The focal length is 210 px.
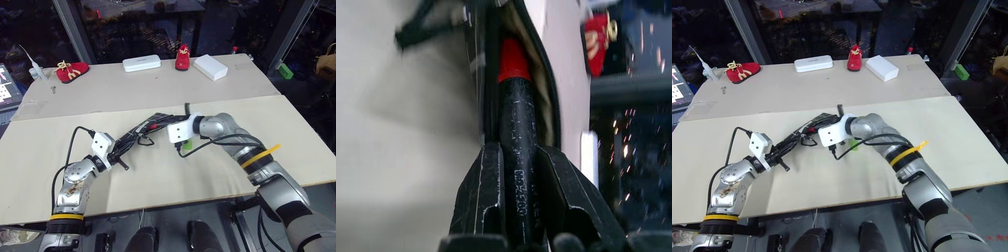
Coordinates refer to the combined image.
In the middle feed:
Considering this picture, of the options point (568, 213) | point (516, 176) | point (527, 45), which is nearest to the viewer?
point (568, 213)

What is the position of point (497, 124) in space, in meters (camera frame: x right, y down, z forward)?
(-0.002, -0.001, 0.102)

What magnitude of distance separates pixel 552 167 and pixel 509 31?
0.079m

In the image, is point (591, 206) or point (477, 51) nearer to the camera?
point (591, 206)

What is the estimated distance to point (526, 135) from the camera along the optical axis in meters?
0.090

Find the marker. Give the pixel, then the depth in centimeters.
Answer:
(514,126), 9.3 centimeters

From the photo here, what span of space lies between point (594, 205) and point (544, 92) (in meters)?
0.065

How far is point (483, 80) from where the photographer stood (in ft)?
0.352

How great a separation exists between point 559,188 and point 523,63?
7.1 centimetres

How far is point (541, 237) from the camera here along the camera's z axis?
0.071 m

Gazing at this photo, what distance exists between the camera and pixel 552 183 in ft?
0.225

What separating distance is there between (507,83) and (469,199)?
0.064 m

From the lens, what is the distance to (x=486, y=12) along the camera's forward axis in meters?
0.107

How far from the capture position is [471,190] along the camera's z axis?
0.063m

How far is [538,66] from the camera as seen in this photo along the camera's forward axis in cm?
10.9

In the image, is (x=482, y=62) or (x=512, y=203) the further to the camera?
(x=482, y=62)

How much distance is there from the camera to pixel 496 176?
67 mm

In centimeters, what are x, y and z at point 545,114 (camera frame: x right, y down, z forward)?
(2.3, -0.6, 11.1)
